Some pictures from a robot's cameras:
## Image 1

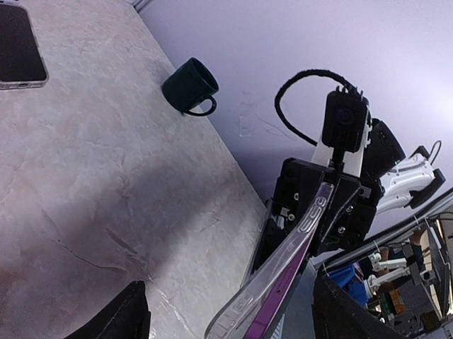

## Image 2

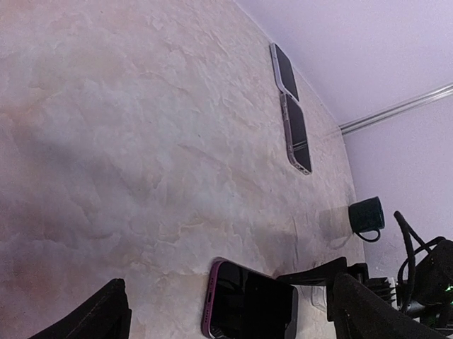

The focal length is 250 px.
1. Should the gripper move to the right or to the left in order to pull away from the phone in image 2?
Left.
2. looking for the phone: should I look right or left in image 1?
Left.
